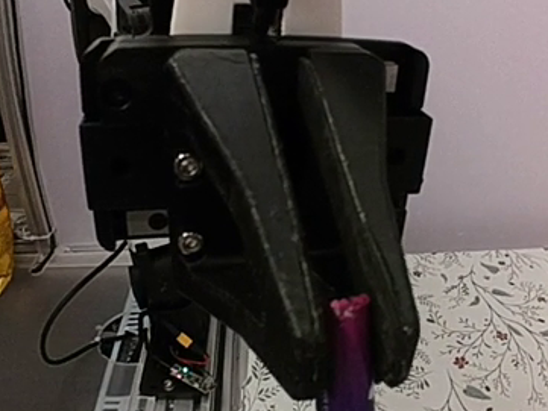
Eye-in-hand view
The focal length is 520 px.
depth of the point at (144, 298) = 540 millimeters
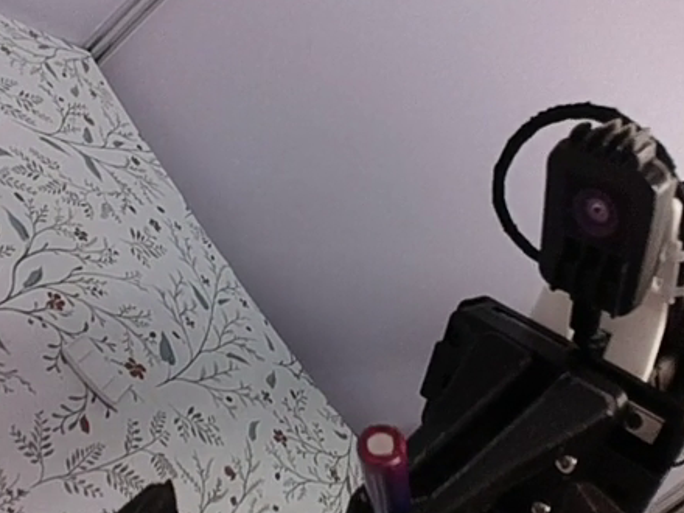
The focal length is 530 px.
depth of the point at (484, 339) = 173 millimeters
